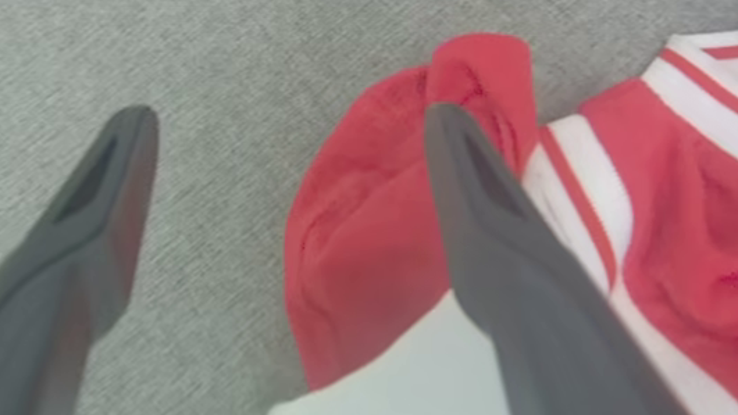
**What's the length of the vector from the spot at pixel column 66, row 7 to the spot at pixel column 388, row 22?
a: 23 cm
b: 11 cm
c: 6 cm**
b

**What's the length of the vector from the spot at pixel column 455, row 203 to the spot at pixel column 296, row 22?
a: 14 cm
b: 30 cm**
a

**What's the length of the vector from the spot at pixel column 509, row 232 to the spot at pixel column 193, row 14?
a: 32 cm
b: 17 cm**
b

**How far away from the viewer does the spot at pixel column 455, row 203 sit?
a: 5 cm
b: 9 cm**
b

**Depth to the spot at pixel column 193, row 14, please.
a: 22 cm
b: 10 cm**
a

**Which is at less depth: the spot at pixel column 296, row 22 or the spot at pixel column 317, row 371?
a: the spot at pixel column 296, row 22
b: the spot at pixel column 317, row 371**
b

